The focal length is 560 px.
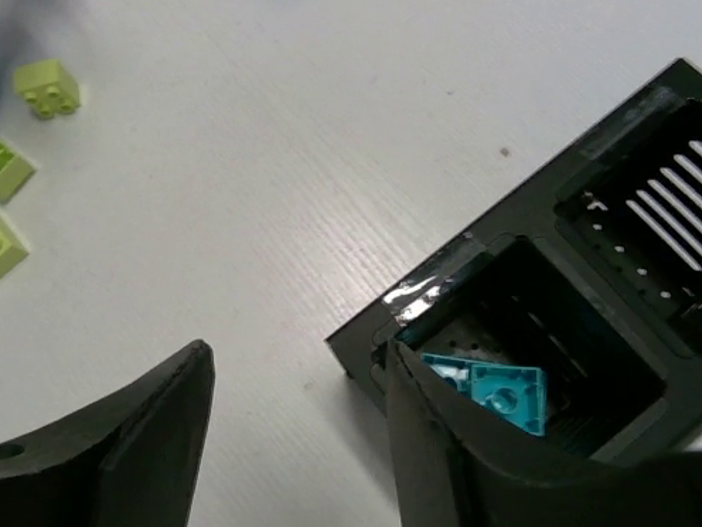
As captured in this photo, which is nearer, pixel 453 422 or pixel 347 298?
pixel 453 422

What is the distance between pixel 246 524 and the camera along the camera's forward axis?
0.312 meters

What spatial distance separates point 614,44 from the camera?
387mm

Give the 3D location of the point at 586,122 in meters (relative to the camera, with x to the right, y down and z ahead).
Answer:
(0.153, -0.091, 0.372)

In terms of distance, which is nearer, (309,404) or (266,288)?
(309,404)

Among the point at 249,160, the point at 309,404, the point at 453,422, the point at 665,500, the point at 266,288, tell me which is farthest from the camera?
the point at 249,160

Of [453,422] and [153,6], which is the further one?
[153,6]

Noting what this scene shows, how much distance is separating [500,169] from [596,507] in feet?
1.126

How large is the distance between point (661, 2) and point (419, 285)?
317 mm

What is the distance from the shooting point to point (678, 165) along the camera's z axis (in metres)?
0.262

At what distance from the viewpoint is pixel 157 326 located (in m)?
0.348

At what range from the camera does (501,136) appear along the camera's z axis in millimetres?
372

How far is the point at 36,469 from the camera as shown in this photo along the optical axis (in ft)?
0.199

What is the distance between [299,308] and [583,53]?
256 mm

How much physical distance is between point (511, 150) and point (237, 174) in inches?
7.15

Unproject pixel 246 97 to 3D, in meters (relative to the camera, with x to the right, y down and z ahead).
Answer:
(-0.073, -0.116, 0.391)

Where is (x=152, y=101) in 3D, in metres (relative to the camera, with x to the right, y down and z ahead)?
(-0.142, -0.116, 0.395)

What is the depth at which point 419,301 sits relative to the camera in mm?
213

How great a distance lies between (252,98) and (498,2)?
0.185 metres

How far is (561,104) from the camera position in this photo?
0.377 m

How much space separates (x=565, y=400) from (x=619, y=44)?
246mm

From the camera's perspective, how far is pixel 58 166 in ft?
1.260

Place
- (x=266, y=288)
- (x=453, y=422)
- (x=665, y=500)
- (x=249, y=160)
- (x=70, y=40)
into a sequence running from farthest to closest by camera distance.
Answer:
1. (x=70, y=40)
2. (x=249, y=160)
3. (x=266, y=288)
4. (x=453, y=422)
5. (x=665, y=500)
